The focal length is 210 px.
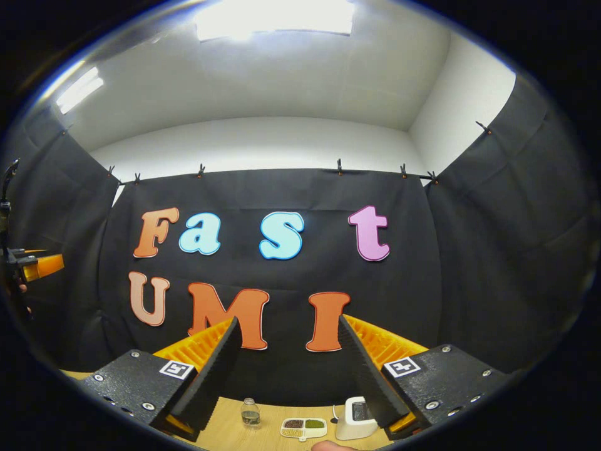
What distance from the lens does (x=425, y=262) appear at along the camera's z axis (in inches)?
26.35

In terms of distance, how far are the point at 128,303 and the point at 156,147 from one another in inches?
80.68

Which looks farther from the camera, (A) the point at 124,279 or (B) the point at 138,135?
(B) the point at 138,135

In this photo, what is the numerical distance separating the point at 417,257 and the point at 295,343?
57.9 centimetres

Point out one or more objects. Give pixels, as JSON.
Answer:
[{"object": "divided dish", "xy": [303, 428]}, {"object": "white box", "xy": [352, 426]}, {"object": "small bottle", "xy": [248, 413]}]

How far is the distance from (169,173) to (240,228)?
1484mm

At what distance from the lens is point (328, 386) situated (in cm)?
54.8

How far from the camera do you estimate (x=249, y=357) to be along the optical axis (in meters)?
0.597

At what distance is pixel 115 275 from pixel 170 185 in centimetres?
61.3

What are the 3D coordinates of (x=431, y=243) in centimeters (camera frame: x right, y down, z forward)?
(52.4, 6.8, 70.5)

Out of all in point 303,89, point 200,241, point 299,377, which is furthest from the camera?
point 303,89

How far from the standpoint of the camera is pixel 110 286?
63.4cm

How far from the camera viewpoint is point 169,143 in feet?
6.059

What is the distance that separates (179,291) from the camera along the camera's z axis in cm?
68.9

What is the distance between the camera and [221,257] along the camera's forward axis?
0.756 metres

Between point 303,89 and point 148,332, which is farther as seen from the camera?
point 303,89

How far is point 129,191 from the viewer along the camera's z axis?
0.870 m

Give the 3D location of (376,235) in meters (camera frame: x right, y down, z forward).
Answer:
(0.286, 0.038, 0.737)
